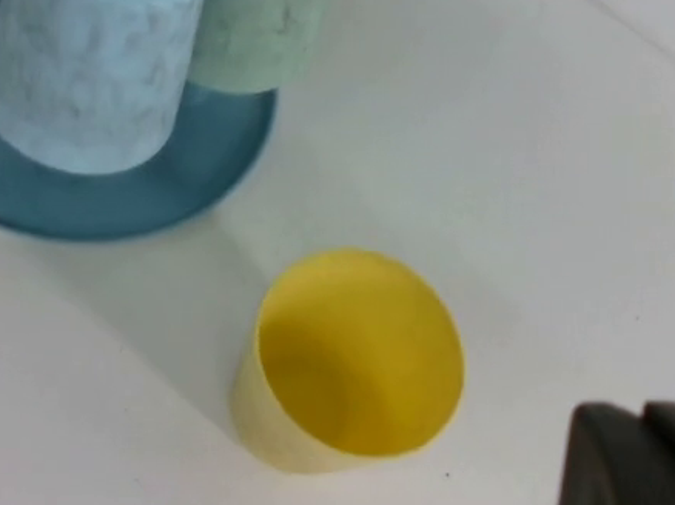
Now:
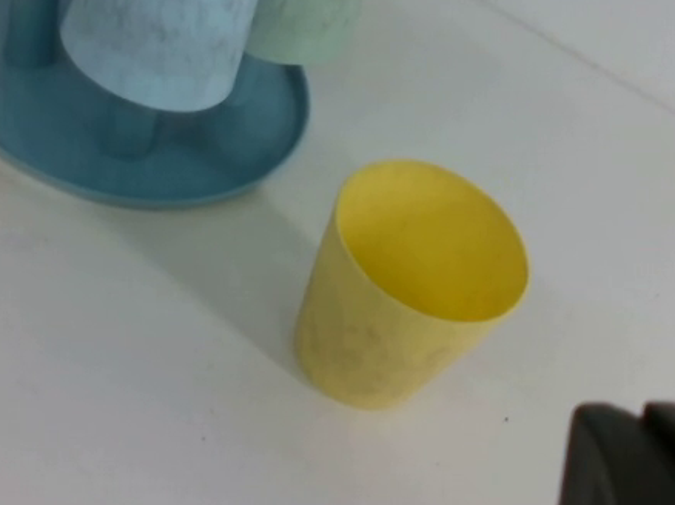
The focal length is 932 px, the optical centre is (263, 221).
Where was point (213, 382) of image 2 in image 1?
[140, 451]
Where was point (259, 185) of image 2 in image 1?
[211, 210]
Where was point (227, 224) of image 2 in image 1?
[172, 256]
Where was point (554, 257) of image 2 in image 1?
[528, 276]
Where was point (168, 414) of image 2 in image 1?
[90, 491]
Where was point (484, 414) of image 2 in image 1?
[423, 472]
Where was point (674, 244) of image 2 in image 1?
[668, 250]
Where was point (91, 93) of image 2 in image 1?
hidden
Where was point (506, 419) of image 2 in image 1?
[446, 476]
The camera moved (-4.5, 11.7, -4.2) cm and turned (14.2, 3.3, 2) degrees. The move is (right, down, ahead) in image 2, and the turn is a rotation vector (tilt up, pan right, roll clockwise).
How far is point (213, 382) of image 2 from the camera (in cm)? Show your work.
Match in image 1: (140, 451)
Lens distortion: small
Corrected for the turn = (140, 451) rotated by (-14.2, -3.3, -2) degrees = (83, 728)
Disparity in y = 728 - 382 = 346 px
Pixels from centre = 728 - 221 = 507 px
Depth = (focal length * move down - pixels from centre * move ahead) / disparity = (932 * 11.7 - 507 * (-4.2)) / 346 = (10904.4 - (-2129.4)) / 346 = 13033.8 / 346 = 37.7 cm
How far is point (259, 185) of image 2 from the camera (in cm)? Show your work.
Match in image 1: (211, 210)
Lens distortion: small
Corrected for the turn = (211, 210) rotated by (-14.2, -3.3, -2) degrees = (158, 449)
Disparity in y = 449 - 185 = 264 px
Pixels from centre = 449 - 221 = 228 px
Depth = (focal length * move down - pixels from centre * move ahead) / disparity = (932 * 11.7 - 228 * (-4.2)) / 264 = (10904.4 - (-957.6)) / 264 = 11862 / 264 = 44.9 cm
